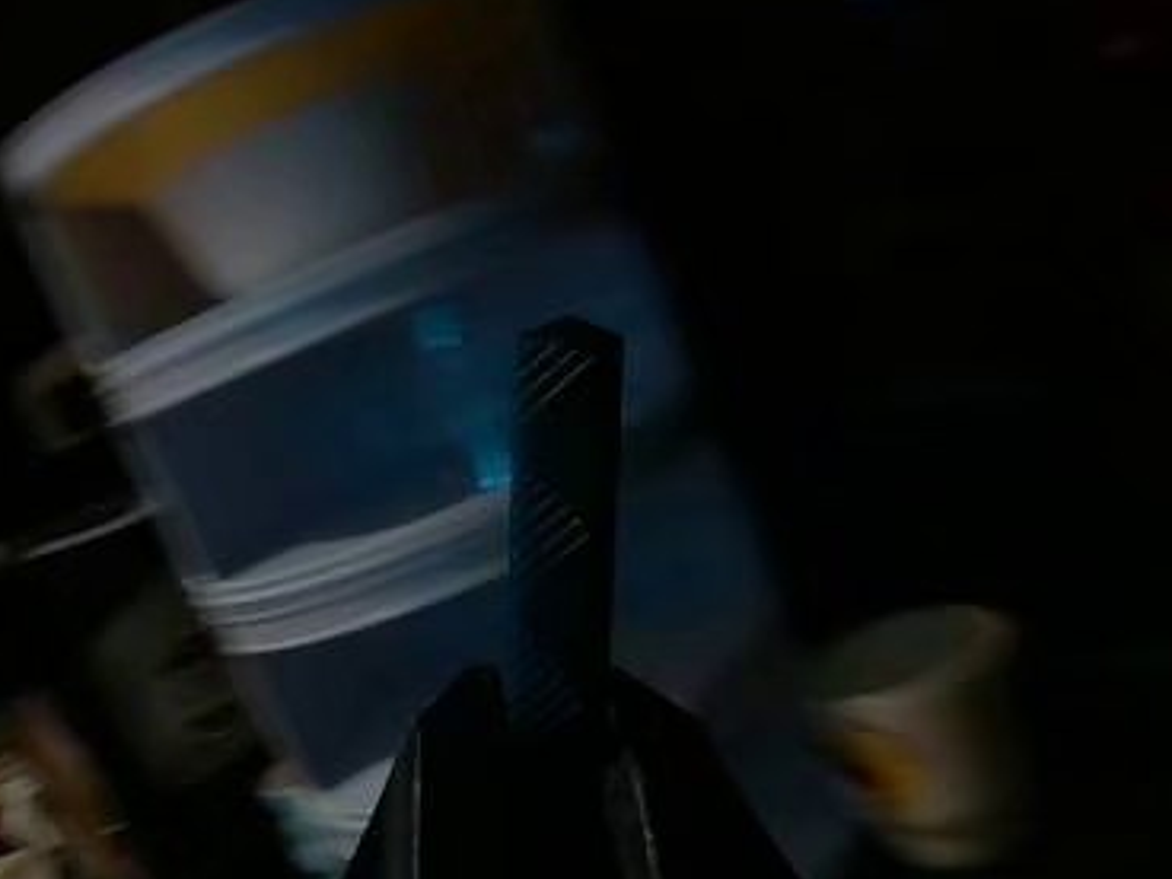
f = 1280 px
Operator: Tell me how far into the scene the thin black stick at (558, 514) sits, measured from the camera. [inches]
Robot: 3.7 inches
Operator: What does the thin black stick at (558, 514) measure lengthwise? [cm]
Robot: 3.1 centimeters
